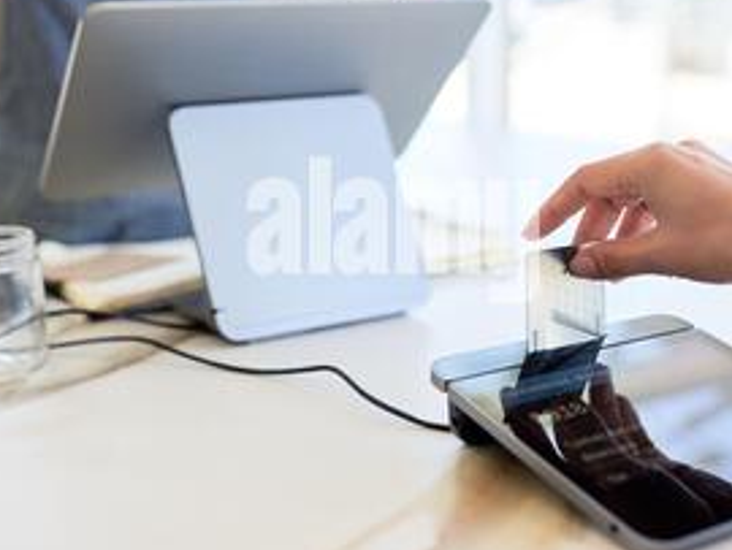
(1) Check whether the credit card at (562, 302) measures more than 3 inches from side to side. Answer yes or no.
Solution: No
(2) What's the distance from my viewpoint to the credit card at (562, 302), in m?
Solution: 0.98 meters.
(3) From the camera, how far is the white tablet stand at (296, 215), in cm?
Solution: About 117 centimeters.
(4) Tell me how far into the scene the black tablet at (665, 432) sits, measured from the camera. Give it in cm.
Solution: Looks like 90 centimeters.
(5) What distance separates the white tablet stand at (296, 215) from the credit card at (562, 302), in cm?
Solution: Somewhere around 27 centimeters.
